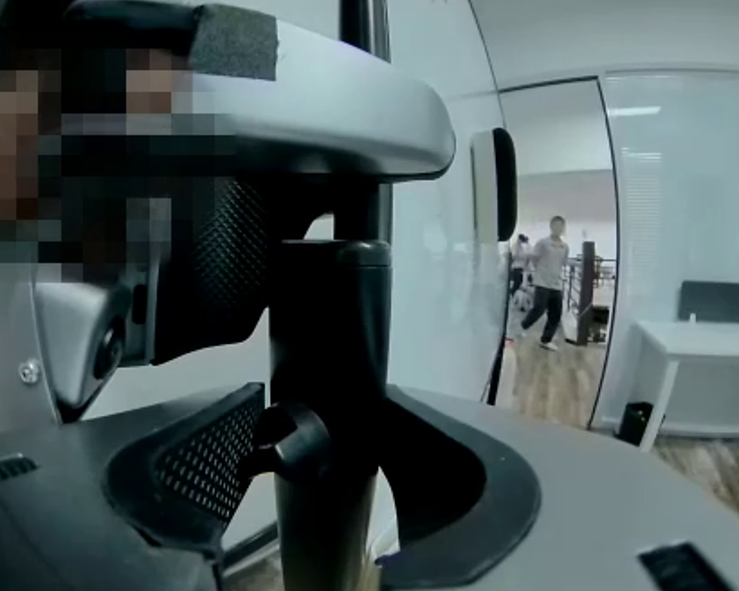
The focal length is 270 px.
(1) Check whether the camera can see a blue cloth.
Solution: no
